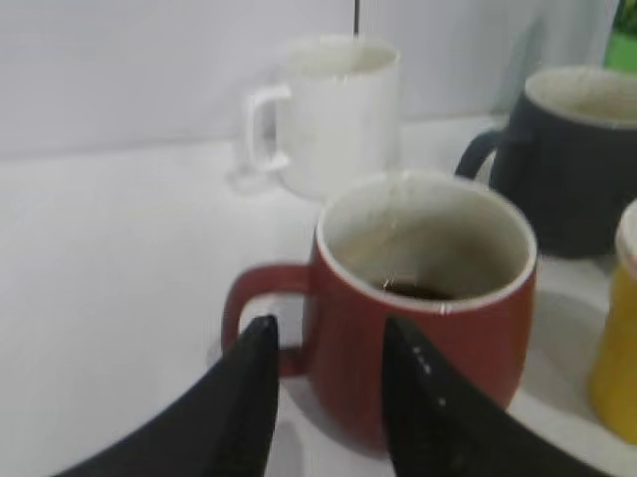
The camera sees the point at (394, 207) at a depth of 21.4 cm.
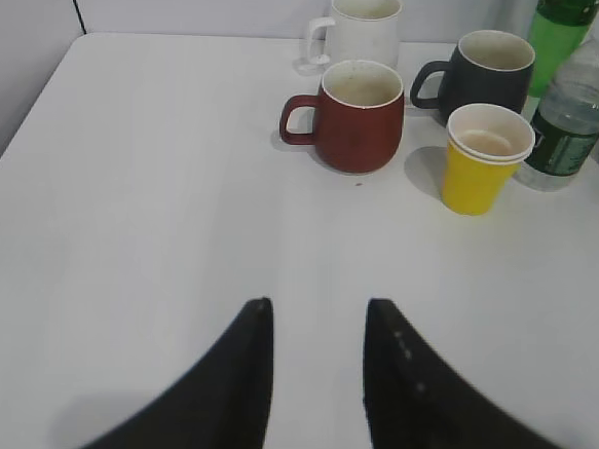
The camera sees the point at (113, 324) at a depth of 38.8 cm.
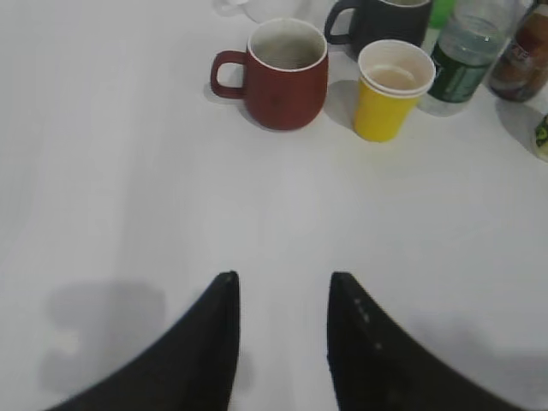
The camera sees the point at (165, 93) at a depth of 46.9 cm.
